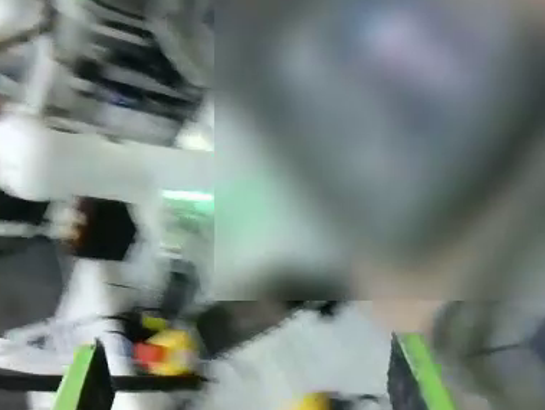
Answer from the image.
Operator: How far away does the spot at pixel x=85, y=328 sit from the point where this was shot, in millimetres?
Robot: That's 1076 millimetres.
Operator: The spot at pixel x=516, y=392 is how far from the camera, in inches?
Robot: 12.6 inches.
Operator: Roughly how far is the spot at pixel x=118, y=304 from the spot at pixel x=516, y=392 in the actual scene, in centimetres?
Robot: Somewhere around 90.6 centimetres.
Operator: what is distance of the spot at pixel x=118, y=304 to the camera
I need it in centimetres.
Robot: Depth: 107.1 centimetres.
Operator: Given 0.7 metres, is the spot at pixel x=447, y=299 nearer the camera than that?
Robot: Yes.
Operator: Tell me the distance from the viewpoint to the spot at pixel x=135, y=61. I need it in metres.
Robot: Around 2.294 metres.
